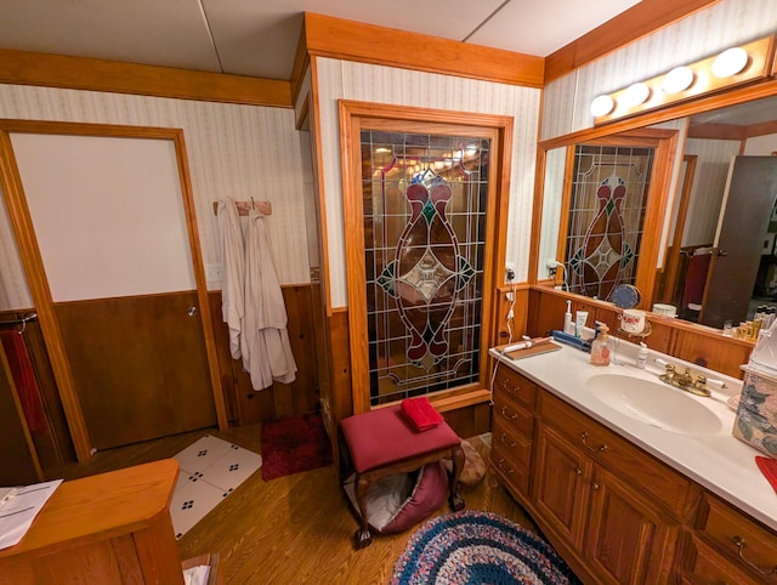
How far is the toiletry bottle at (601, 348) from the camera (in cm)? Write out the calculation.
Opposite edges: (600, 325), (600, 366)
True span ≈ 20.0 cm
Apparent span = 366 - 325 = 41 px
Focal length ≈ 330 px
Depth = focal length * true span / apparent span = 330 * 20.0 / 41 = 161.0 cm
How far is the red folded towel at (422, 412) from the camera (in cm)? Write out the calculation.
Opposite edges: (407, 398), (431, 428)
True span ≈ 21.1 cm
Apparent span = sqrt((431 - 407)^2 + (428 - 398)^2) = 38 px
Depth = focal length * true span / apparent span = 330 * 21.1 / 38 = 183.2 cm
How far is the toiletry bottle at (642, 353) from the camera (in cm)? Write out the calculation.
Opposite edges: (643, 341), (640, 368)
True span ≈ 12.7 cm
Apparent span = sqrt((643 - 640)^2 + (368 - 341)^2) = 27 px
Depth = focal length * true span / apparent span = 330 * 12.7 / 27 = 155.2 cm
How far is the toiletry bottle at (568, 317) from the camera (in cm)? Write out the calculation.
Opposite edges: (568, 299), (568, 334)
True span ≈ 20.5 cm
Apparent span = 334 - 299 = 35 px
Depth = focal length * true span / apparent span = 330 * 20.5 / 35 = 193.3 cm
